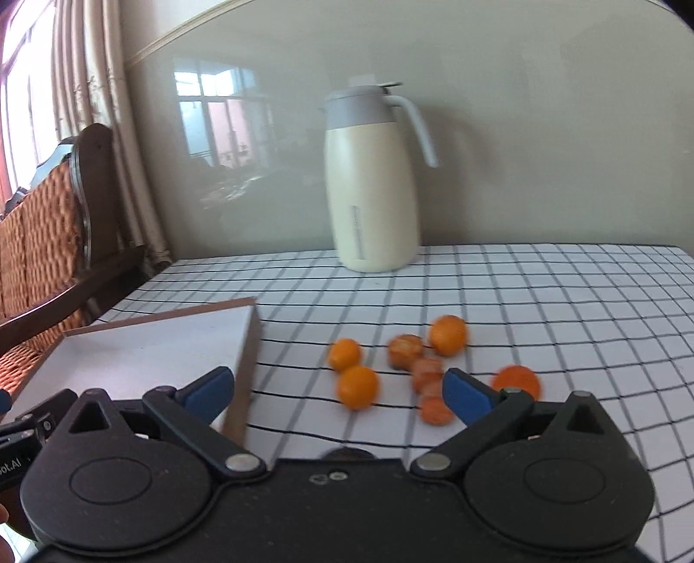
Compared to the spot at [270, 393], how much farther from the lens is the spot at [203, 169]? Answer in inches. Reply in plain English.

In this image, the spot at [203, 169] is behind the spot at [270, 393] by roughly 13.3 inches.

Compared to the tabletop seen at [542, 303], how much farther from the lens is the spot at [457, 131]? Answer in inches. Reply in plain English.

In this image, the spot at [457, 131] is behind the tabletop seen at [542, 303] by roughly 5.2 inches.

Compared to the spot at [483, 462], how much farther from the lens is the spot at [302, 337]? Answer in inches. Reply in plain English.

In this image, the spot at [302, 337] is behind the spot at [483, 462] by roughly 12.0 inches.

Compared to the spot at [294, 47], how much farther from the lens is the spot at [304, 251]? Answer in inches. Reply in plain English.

In this image, the spot at [304, 251] is behind the spot at [294, 47] by roughly 7.4 inches.

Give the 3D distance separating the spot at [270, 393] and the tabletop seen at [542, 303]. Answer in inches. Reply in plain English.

The distance from the spot at [270, 393] to the tabletop seen at [542, 303] is 12.5 inches.

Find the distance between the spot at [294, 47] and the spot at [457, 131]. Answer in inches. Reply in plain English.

The estimated distance from the spot at [457, 131] to the spot at [294, 47] is 13.0 inches.

